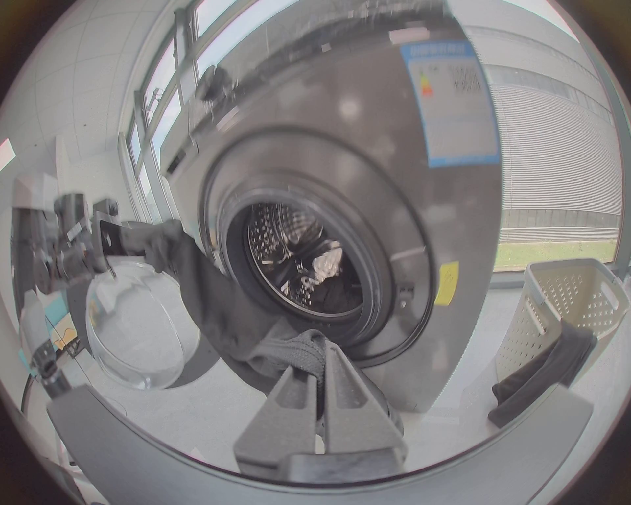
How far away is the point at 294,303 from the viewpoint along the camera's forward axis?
43.3 cm

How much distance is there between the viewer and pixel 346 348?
29.6 cm

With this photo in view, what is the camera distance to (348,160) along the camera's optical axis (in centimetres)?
15.1

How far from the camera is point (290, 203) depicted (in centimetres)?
20.1

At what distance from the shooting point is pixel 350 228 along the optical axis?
0.608 feet

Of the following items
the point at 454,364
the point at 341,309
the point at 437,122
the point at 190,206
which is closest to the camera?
the point at 437,122

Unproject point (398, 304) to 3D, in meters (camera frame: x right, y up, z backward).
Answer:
(0.107, -0.069, -0.204)

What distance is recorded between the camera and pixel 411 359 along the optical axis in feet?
0.750

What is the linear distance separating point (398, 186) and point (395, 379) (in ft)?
1.145

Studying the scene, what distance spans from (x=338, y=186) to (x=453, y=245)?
0.430ft

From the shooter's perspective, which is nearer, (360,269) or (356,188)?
(356,188)

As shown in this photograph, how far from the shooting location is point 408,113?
10.5cm

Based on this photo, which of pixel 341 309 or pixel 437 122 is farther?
pixel 341 309

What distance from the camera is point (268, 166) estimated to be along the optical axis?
0.198 metres

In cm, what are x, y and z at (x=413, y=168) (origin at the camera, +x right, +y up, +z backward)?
(8.4, 7.2, -12.6)

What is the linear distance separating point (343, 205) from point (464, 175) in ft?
0.396

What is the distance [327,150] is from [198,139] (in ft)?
0.747

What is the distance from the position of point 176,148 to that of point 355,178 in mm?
343

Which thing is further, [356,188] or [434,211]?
[356,188]

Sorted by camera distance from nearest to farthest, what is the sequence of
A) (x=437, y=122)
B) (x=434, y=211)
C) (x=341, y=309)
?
(x=437, y=122)
(x=434, y=211)
(x=341, y=309)

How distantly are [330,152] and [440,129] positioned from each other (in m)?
0.102

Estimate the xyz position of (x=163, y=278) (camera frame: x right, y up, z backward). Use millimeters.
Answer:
(-333, -58, -292)

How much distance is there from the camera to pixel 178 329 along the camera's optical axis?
0.274 m
